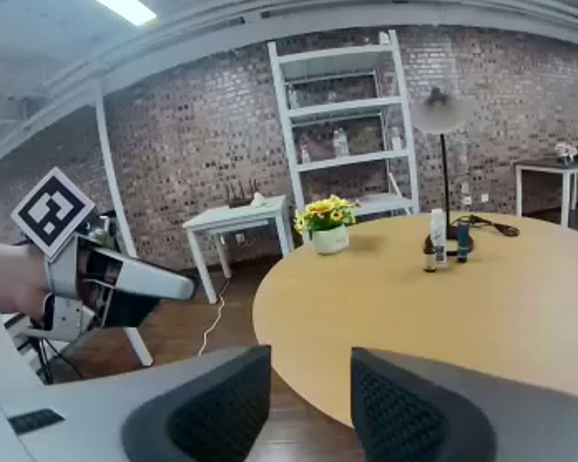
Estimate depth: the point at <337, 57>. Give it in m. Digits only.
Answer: 1.732
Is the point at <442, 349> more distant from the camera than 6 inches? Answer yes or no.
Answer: Yes.
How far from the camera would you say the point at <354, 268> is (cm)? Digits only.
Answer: 68.0
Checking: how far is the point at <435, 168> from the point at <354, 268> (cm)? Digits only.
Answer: 237.7
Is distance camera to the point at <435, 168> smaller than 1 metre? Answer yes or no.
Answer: No.
